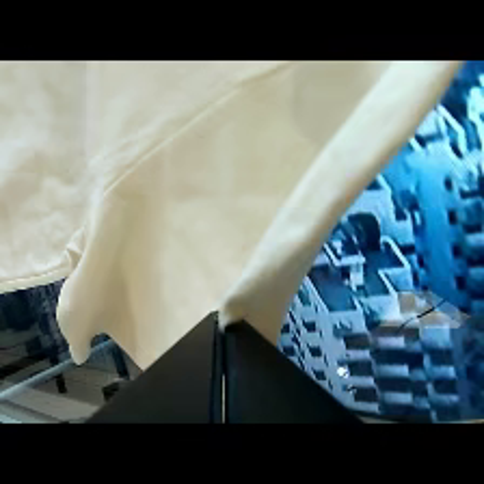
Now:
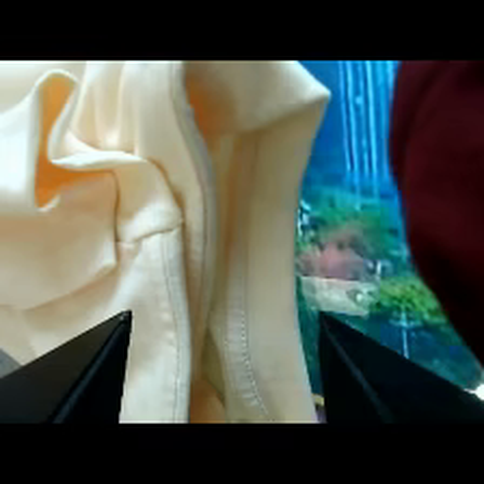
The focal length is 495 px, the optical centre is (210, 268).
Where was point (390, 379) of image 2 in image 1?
on the gripper
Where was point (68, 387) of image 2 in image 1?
on the gripper
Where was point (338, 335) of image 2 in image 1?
on the gripper
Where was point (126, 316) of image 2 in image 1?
on the gripper
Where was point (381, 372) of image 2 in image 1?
on the gripper
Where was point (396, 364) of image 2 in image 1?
on the gripper
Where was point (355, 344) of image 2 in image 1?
on the gripper
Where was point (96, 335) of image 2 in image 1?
on the gripper
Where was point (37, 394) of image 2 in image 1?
on the gripper
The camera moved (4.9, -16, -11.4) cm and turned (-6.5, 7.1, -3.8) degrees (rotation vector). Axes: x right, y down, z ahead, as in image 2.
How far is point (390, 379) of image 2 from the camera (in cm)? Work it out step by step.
Same point in image 1: it moves with the camera, so can't triangulate
Depth ≈ 11.6 cm
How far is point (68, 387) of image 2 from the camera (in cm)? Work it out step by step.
Same point in image 1: it moves with the camera, so can't triangulate
Depth ≈ 11.5 cm
